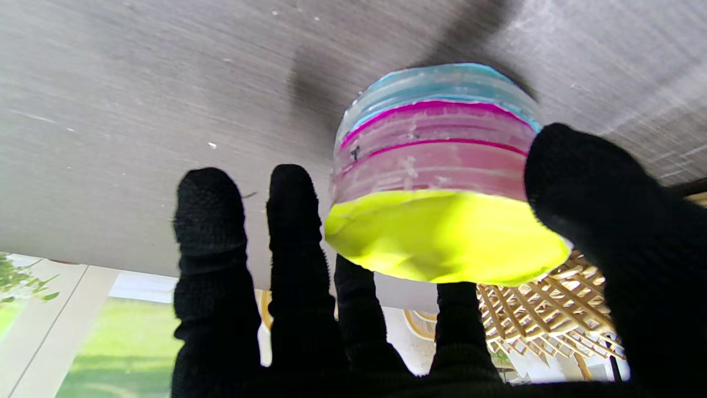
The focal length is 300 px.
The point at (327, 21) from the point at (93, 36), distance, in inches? 3.3
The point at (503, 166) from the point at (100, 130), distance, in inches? 7.3
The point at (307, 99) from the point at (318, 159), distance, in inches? 1.7
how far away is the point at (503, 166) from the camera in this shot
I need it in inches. 3.5
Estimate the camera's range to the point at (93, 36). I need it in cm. 10.3
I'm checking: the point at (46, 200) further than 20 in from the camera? Nope.
